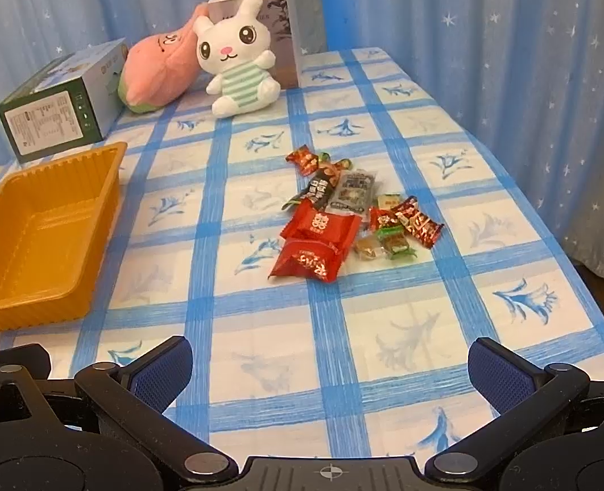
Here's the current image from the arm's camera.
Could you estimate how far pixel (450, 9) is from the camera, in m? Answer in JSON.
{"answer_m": 0.752}
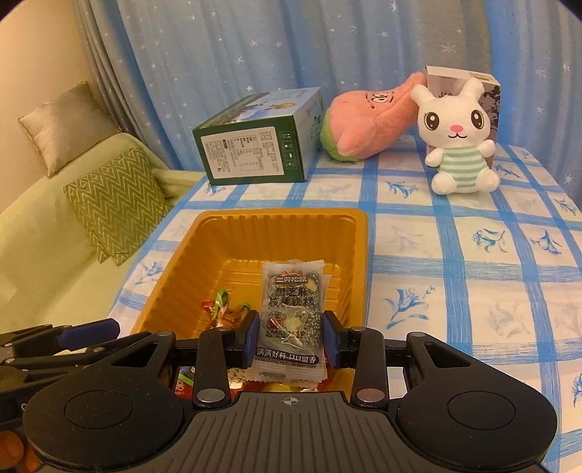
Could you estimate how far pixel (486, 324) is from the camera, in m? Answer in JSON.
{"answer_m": 0.227}
